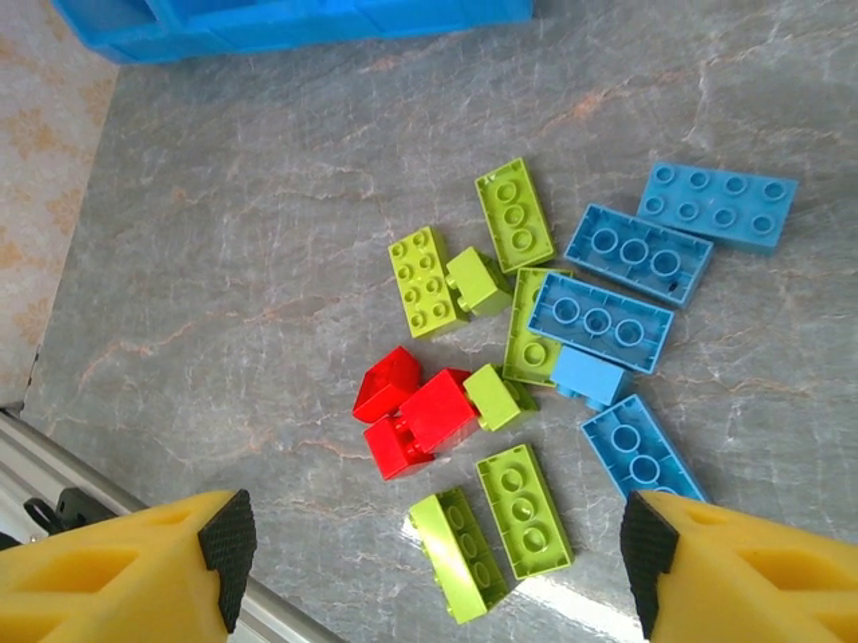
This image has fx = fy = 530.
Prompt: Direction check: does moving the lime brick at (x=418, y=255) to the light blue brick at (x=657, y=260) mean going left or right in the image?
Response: Right.

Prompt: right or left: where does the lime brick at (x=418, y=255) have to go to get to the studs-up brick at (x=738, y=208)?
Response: Right.

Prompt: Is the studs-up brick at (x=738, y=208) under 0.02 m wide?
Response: Nope.

